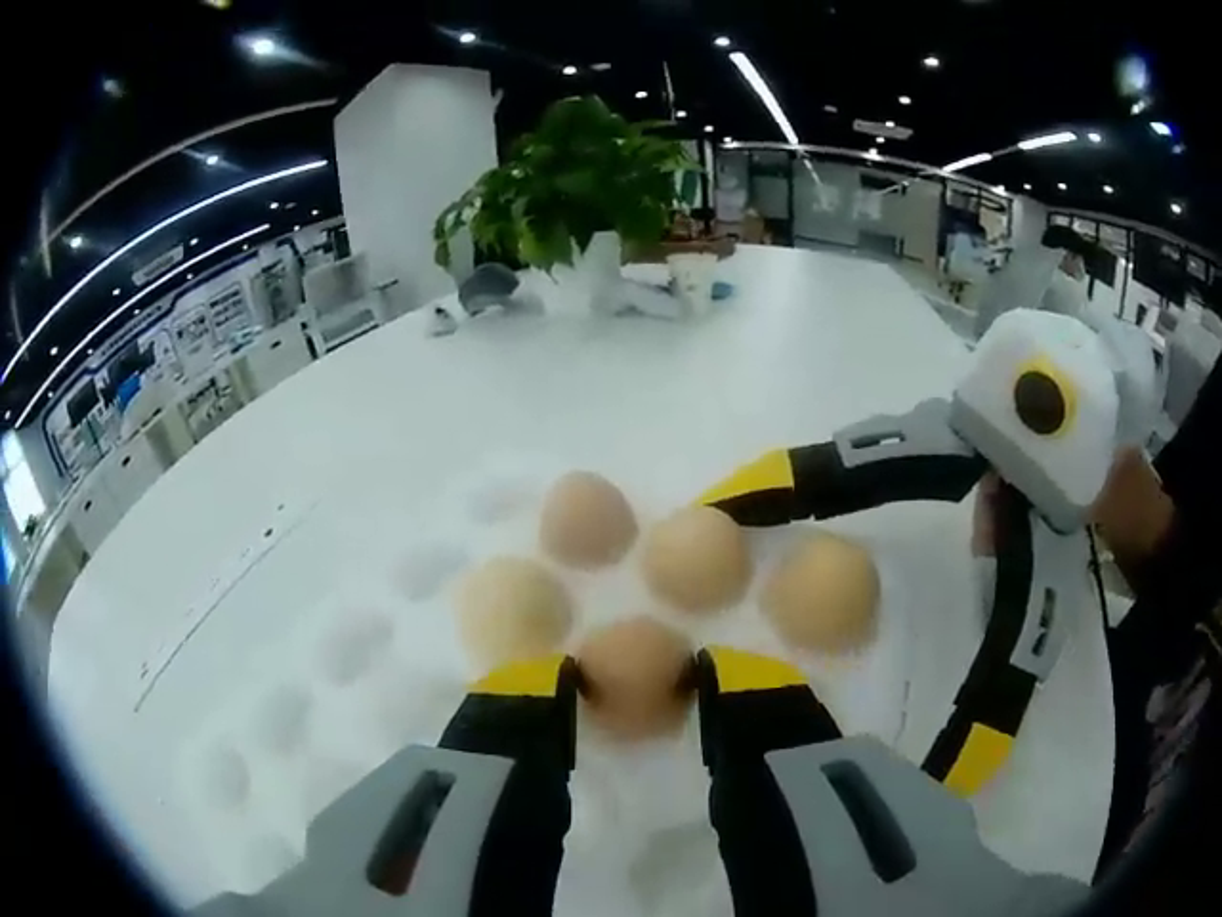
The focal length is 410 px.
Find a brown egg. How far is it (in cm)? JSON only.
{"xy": [587, 526], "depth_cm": 16.0}
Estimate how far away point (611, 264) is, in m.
0.549
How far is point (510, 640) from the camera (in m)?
0.126
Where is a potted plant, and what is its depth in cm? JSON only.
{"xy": [583, 186], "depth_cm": 41.2}
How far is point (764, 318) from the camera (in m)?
0.526
